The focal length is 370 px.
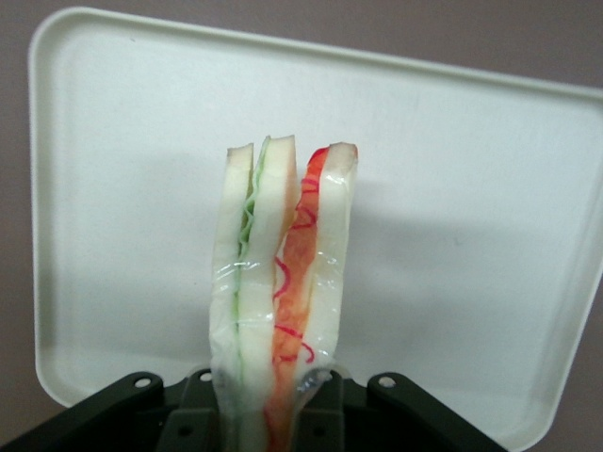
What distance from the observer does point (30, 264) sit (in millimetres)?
251

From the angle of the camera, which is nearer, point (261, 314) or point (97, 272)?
point (261, 314)

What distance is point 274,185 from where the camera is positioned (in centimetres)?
11.9

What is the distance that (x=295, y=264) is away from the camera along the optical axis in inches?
4.64

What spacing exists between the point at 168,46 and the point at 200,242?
123mm

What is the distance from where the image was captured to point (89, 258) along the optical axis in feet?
0.814

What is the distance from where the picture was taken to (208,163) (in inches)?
9.29

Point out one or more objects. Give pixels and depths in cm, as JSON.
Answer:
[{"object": "sandwich", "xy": [283, 293], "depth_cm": 11.7}]

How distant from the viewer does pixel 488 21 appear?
0.727 feet

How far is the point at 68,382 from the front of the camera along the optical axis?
0.266 meters

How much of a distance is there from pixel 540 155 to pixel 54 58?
312mm

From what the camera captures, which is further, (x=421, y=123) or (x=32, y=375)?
(x=32, y=375)

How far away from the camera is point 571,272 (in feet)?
0.846

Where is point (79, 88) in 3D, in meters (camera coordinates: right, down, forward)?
(-0.139, -0.088, 0.225)

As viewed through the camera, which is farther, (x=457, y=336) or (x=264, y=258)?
(x=457, y=336)

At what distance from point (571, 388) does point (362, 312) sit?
17.7 centimetres

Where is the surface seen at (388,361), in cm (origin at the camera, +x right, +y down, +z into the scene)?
(6.2, 9.6, 26.9)

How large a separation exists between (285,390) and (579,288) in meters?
0.256
